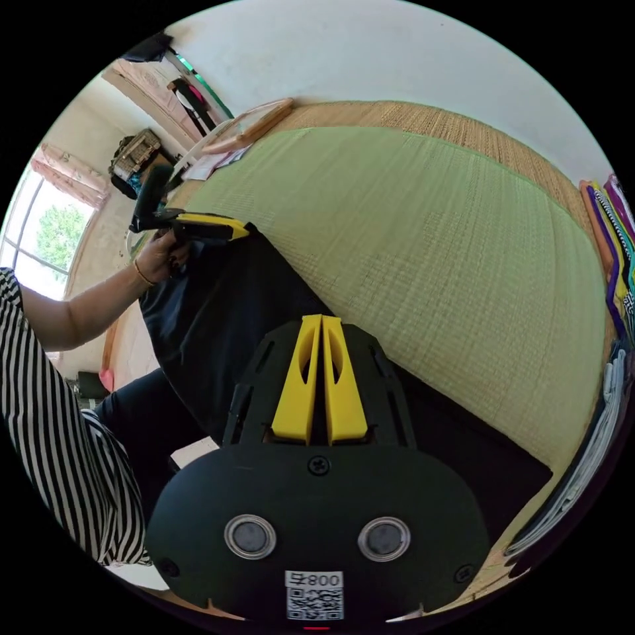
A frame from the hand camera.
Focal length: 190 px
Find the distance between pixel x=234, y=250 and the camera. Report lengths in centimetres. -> It's about 32 cm away.
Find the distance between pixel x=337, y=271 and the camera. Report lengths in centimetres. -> It's about 28 cm away.
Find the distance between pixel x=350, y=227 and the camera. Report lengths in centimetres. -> It's about 29 cm away.
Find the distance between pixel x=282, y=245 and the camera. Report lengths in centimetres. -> It's about 33 cm away.
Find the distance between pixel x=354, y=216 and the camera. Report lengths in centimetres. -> It's about 29 cm away.
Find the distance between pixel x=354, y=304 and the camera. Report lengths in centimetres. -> It's about 26 cm away.
